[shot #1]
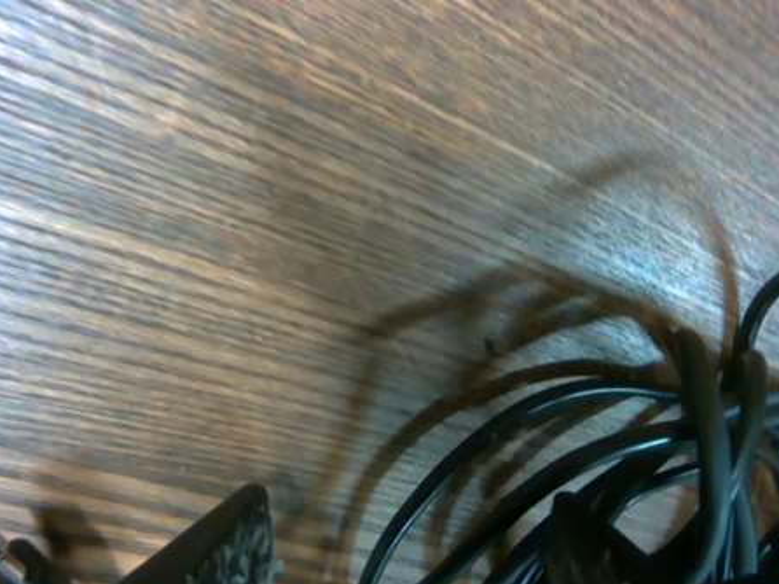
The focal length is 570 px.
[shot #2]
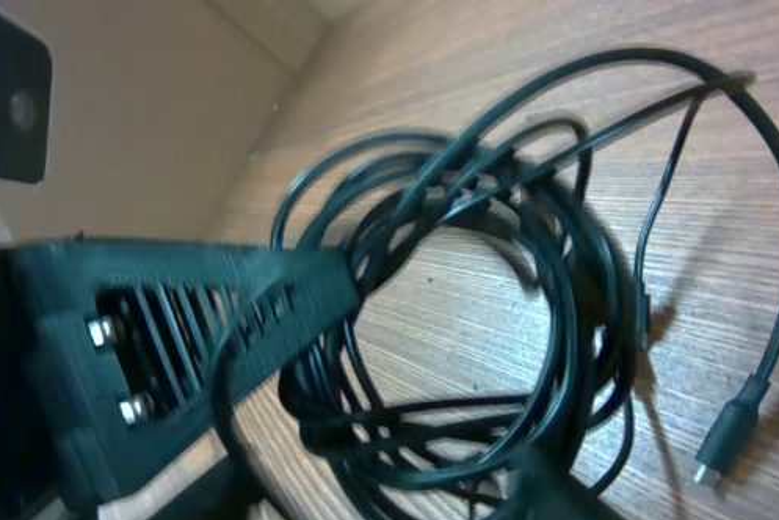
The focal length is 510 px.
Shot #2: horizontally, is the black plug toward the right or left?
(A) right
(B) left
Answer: (A) right
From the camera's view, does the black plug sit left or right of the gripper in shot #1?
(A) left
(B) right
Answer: (A) left
